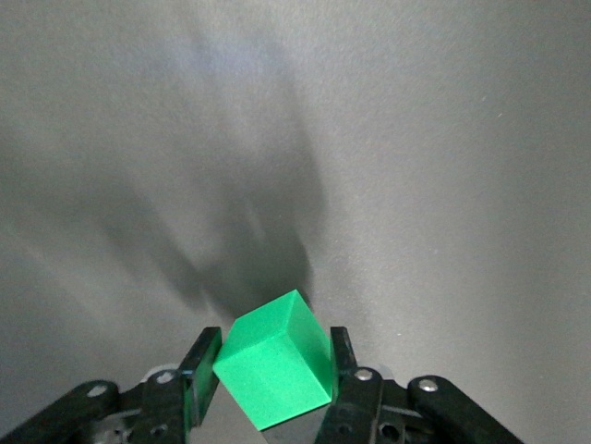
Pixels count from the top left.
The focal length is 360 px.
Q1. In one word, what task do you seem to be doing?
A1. Grasping

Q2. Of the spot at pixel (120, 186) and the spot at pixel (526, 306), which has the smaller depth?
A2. the spot at pixel (120, 186)

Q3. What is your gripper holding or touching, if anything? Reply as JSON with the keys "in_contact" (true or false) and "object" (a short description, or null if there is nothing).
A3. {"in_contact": true, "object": "green cube"}

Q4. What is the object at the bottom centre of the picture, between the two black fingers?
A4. It is a bright green cube-shaped block.

